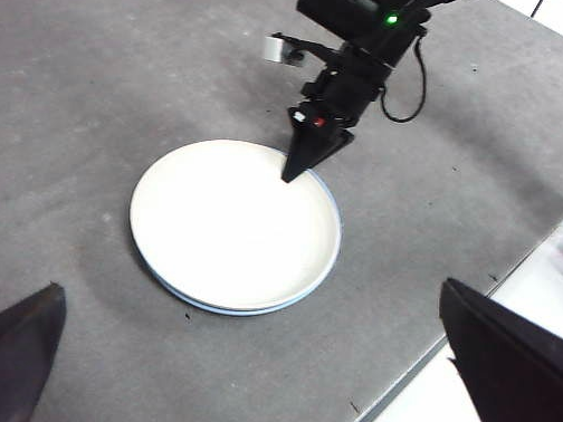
From the fingertips, how far forward (along the gripper axis) is the white plate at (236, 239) in millimeters? Format: JSON Answer: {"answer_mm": 341}
The white plate, left of the hand or right of it? Format: JSON Answer: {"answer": "left"}
